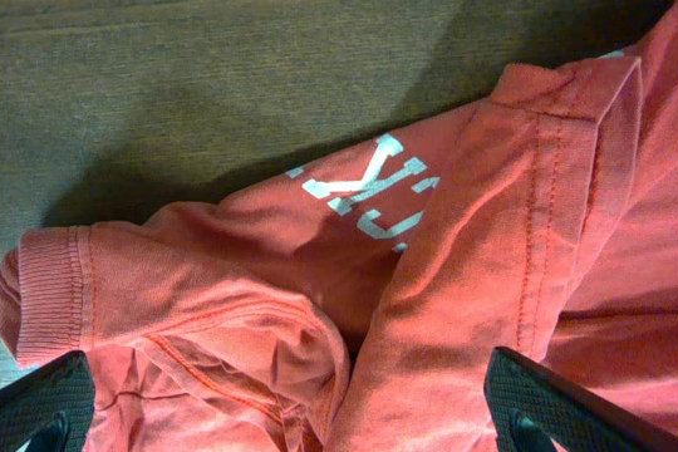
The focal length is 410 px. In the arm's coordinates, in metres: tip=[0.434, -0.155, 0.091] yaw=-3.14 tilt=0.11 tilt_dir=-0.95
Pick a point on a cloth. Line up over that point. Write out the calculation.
Cloth: pixel (485, 231)
Where the gripper would land: (305, 231)
Offset right in the picture ≈ 0.067 m
Offset up in the picture ≈ 0.012 m
Picture right, in the arm's axes = (cos(yaw), sin(yaw)) = (cos(-3.14), sin(-3.14)) = (-1.000, -0.002)
Picture up, in the arm's axes = (-sin(yaw), cos(yaw)) = (0.002, -1.000)
Move = offset right · picture right + offset up · picture up = 0.067 · (-1.000, -0.002) + 0.012 · (0.002, -1.000) = (-0.067, -0.012) m
Target = tip + move = (0.434, -0.155) + (-0.067, -0.012) = (0.367, -0.167) m
Length of the move = √((-0.067)² + (-0.012)²) = 0.068 m
Lined up before moving (within 0.02 m)? 0.068 ≥ 0.02, so no
